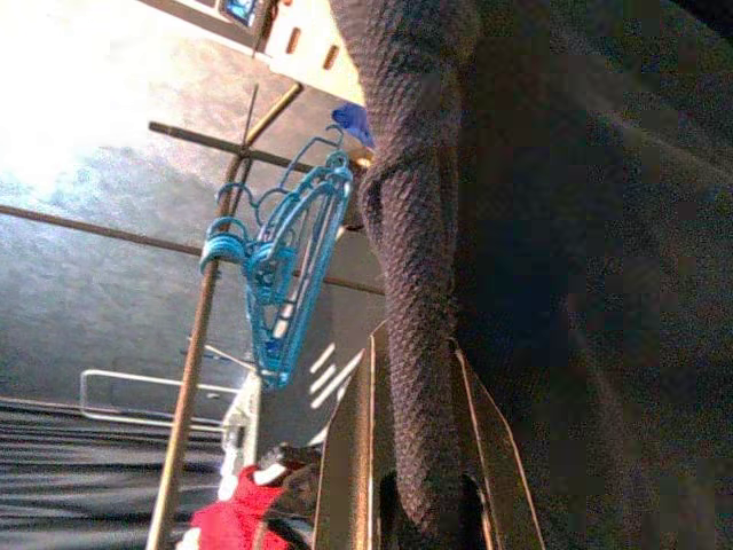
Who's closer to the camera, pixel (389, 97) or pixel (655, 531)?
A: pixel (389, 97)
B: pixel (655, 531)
A
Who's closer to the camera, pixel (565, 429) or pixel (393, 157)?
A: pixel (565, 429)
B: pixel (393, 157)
B
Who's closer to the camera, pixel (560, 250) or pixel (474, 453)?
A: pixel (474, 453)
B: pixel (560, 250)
A
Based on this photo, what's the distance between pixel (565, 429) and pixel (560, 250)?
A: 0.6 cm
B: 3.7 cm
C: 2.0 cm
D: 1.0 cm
B
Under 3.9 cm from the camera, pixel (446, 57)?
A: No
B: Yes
A
